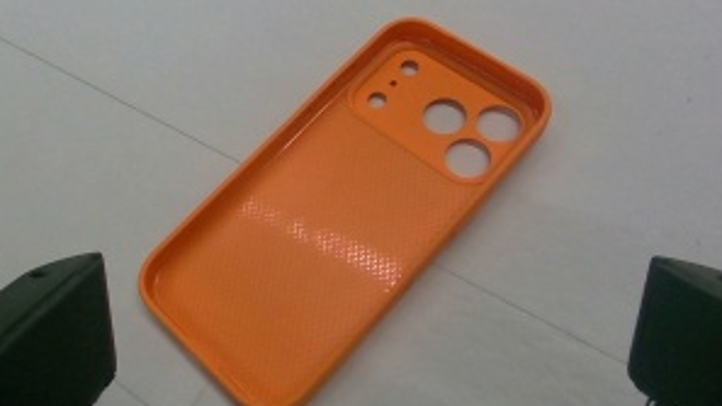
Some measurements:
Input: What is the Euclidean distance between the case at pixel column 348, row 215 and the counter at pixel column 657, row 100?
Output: 126 mm
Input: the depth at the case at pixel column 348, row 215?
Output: 194 mm
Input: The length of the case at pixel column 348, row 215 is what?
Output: 156 mm
